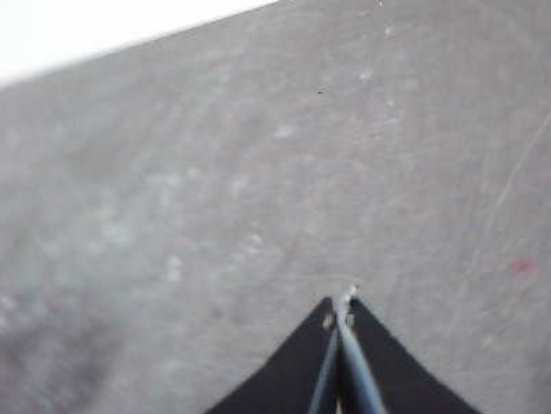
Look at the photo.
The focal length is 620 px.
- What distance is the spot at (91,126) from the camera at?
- 648 mm
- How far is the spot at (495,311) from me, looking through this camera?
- 264 mm
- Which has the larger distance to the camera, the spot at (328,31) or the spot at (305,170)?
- the spot at (328,31)
